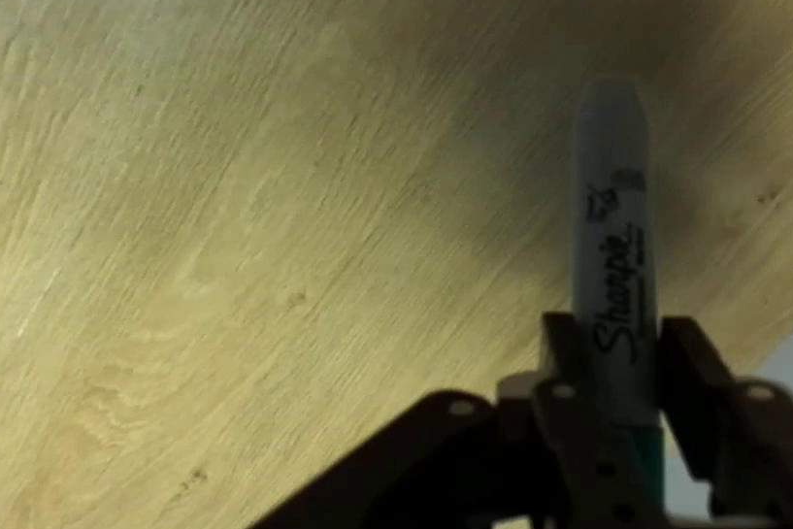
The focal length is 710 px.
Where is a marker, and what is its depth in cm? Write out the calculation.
Pixel: (611, 264)
Edge pixels: (573, 292), (655, 288)
Size in pixels = sqrt((655 - 573)^2 + (292 - 288)^2) = 82 px
True size: about 2.0 cm
Depth = focal length * true size / size in pixels = 710 * 2.0 / 82 = 17.3 cm
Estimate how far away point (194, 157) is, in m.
0.302
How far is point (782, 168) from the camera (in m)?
0.375
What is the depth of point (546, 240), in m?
0.365
